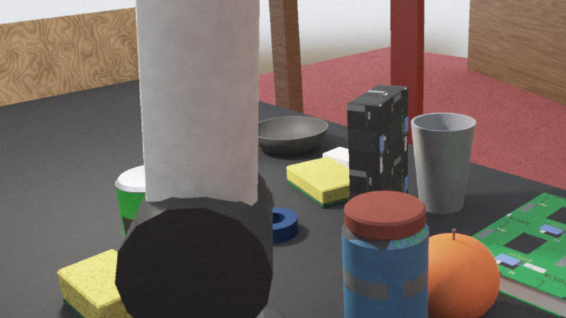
**Question:** What's the range from the camera to the bowl at (x=291, y=131), in cm?
**Answer:** about 108.4cm

**Question:** What's the range from the camera to the jar at (x=385, y=266), in cm?
**Answer:** about 46.4cm

**Question:** What's the range from the camera to the book at (x=554, y=255), in cm?
**Answer:** about 62.4cm

**Question:** What's the range from the camera to the spot at pixel (x=69, y=297), in cm?
**Answer:** about 61.8cm

**Question:** What's the range from the camera to the spot at pixel (x=238, y=38), in cm?
**Answer:** about 38.7cm

